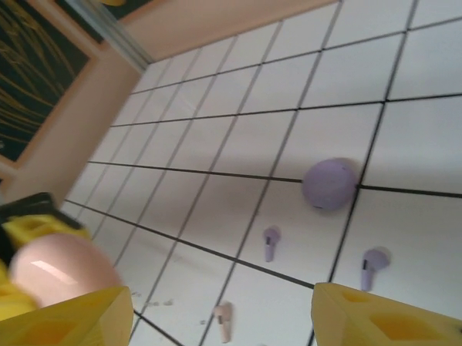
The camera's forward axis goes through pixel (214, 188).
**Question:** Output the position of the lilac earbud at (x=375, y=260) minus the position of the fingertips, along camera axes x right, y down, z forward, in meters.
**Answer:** (0.122, 0.022, 0.142)

